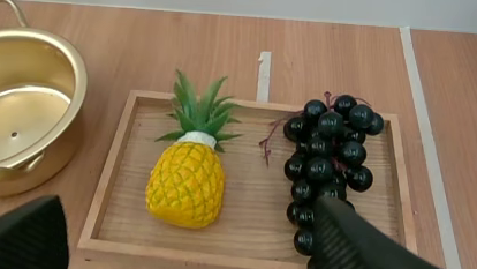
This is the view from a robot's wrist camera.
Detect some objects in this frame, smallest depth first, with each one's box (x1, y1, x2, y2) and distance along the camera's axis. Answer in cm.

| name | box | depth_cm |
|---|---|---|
| yellow toy pineapple | [146, 70, 238, 229] | 33.3 |
| black grape bunch | [283, 92, 385, 256] | 36.6 |

